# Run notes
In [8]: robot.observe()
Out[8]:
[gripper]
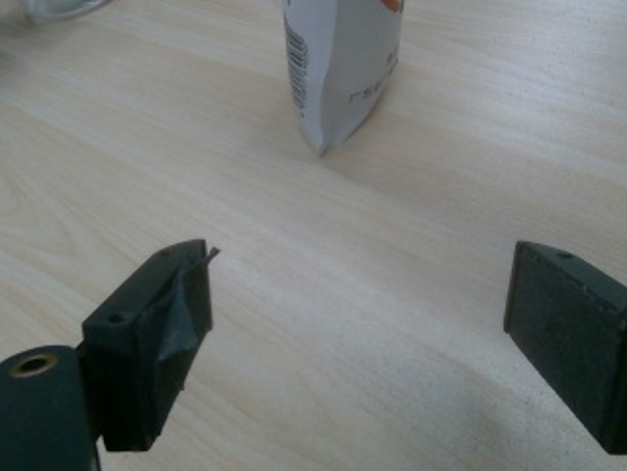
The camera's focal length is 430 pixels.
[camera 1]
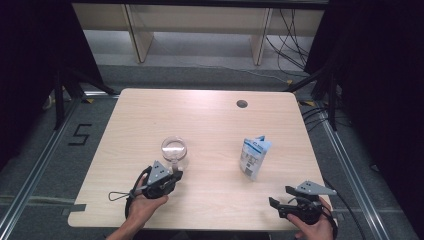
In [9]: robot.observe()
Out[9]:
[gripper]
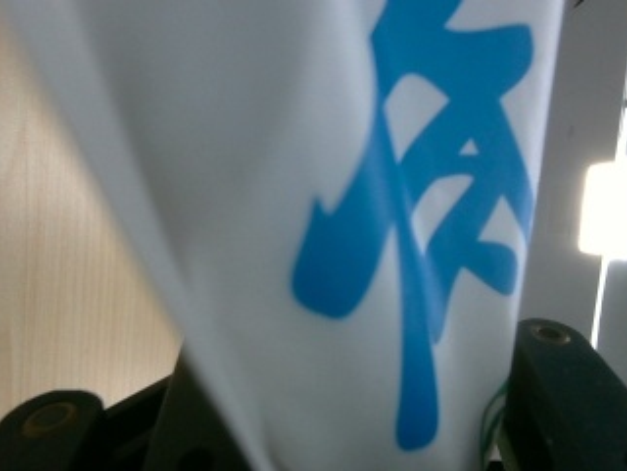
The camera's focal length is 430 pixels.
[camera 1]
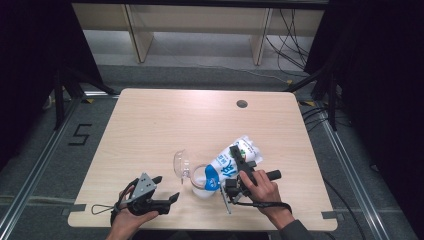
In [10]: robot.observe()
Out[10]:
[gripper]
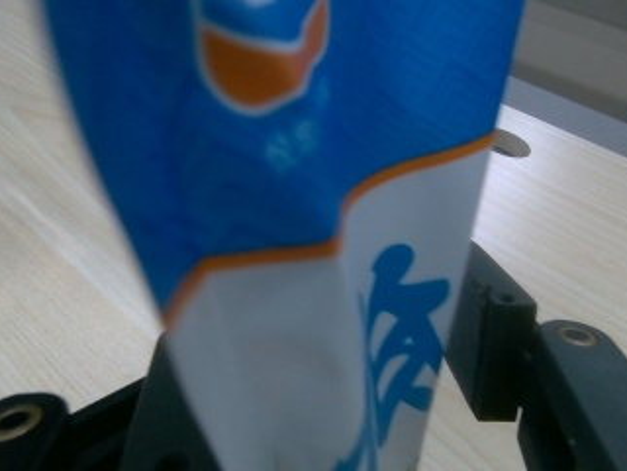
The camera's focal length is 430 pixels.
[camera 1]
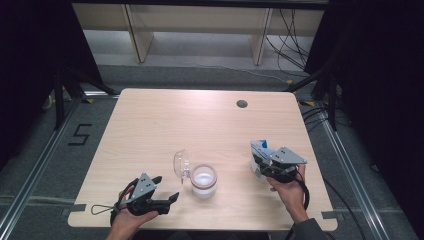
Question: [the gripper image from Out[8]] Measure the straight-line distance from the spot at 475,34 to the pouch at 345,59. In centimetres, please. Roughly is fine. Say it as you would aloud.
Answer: ten centimetres

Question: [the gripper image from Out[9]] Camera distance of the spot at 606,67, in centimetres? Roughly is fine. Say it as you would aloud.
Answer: one hundred seventy-six centimetres

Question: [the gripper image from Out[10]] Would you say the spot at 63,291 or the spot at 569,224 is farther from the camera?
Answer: the spot at 569,224

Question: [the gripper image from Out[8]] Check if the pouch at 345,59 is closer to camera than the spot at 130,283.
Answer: nope

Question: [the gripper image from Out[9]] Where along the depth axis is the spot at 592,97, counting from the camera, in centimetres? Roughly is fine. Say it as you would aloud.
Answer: one hundred seventy-eight centimetres

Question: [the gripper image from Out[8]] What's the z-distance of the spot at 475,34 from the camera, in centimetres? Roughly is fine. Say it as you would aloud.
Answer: twenty-two centimetres

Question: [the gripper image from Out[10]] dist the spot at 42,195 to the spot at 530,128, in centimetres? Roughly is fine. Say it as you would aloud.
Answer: forty centimetres

